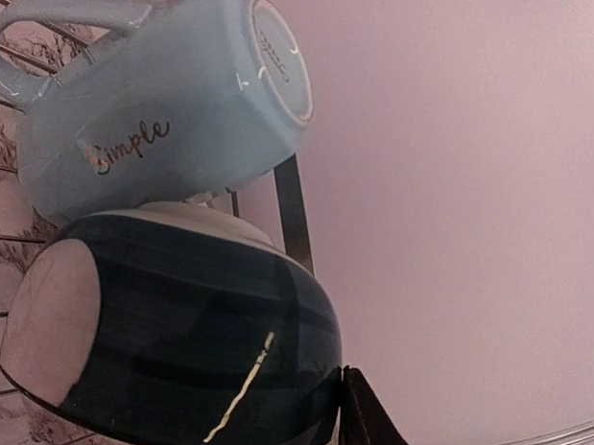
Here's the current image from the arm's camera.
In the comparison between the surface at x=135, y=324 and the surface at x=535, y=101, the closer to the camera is the surface at x=135, y=324.
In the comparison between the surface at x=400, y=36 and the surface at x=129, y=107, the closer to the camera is the surface at x=129, y=107.
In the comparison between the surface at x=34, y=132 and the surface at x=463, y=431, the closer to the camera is the surface at x=34, y=132.
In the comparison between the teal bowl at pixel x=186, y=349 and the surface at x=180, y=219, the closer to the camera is the teal bowl at pixel x=186, y=349.
